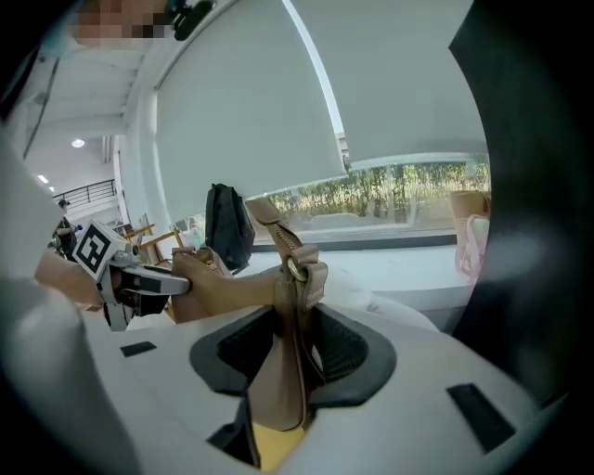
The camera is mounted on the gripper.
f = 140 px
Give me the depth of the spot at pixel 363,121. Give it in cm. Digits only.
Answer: 39.8
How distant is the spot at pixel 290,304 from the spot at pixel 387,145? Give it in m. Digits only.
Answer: 0.581
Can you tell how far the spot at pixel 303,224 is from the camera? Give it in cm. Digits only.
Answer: 99.4
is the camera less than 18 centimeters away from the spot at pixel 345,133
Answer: no
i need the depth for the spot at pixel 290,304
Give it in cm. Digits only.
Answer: 9.3
